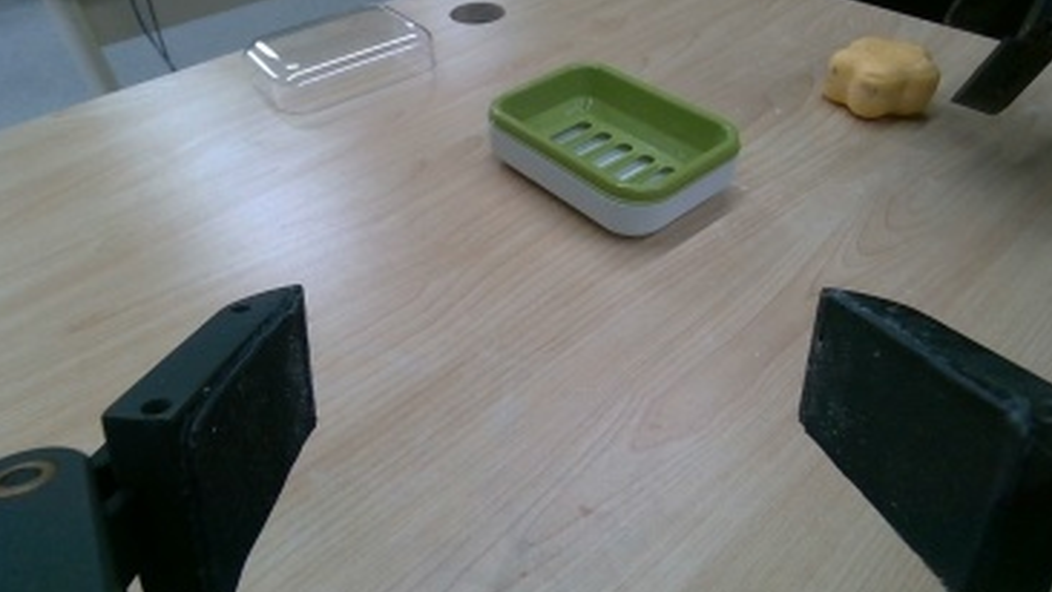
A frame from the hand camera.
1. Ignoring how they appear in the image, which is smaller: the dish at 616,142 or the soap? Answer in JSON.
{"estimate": "soap"}
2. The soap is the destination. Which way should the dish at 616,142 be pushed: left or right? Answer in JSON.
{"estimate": "right"}
